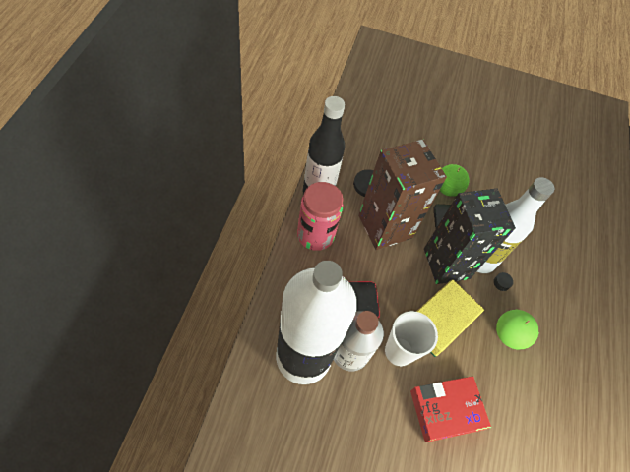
Operator: Which is further off, the bottle located at x=359, y=341 or the cup located at x=410, y=337?
Robot: the cup
Operator: Which is further off, the box located at x=400, y=193 or the cap located at x=503, y=281?
Robot: the cap
Operator: Which is further off, pixel x=577, y=0 or pixel x=363, y=224?
Robot: pixel x=577, y=0
Operator: Which is further off, pixel x=466, y=250 or pixel x=327, y=57?
Robot: pixel x=327, y=57
